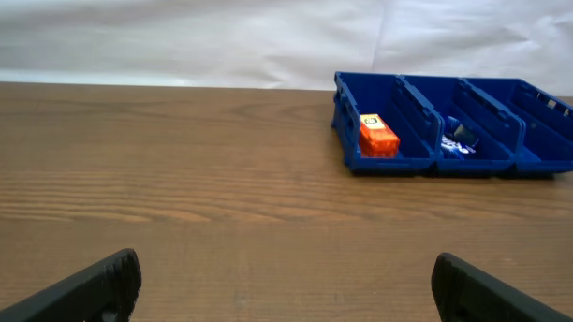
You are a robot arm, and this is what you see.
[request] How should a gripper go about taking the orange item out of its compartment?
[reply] Come down from above, grip its sides gently, and lift it straight up so it clears the compartment walls.
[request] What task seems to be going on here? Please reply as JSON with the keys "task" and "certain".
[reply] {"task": "picking or sorting small items into or out of a divided container", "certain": false}
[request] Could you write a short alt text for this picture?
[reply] A wooden tabletop with a blue divided container at the right holding a few small items, seen between two dark gripper fingers.
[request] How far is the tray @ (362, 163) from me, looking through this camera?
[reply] 36.2 cm
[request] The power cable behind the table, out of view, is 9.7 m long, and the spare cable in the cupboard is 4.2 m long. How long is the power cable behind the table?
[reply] 9.7 m
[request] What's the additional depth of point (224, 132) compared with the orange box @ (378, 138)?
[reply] 8.0 cm
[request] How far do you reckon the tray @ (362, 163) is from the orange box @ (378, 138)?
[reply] 4.3 cm
